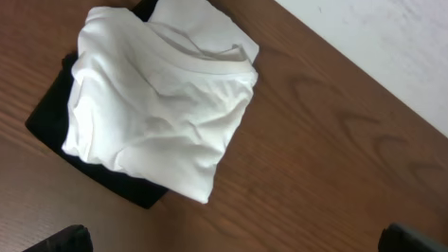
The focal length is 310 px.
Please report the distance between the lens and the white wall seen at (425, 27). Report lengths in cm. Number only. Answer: 40.8
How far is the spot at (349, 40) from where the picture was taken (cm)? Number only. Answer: 49.6
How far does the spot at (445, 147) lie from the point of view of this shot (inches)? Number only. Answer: 24.4
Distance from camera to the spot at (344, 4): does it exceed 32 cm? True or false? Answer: True.
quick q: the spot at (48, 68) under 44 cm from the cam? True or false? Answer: True.
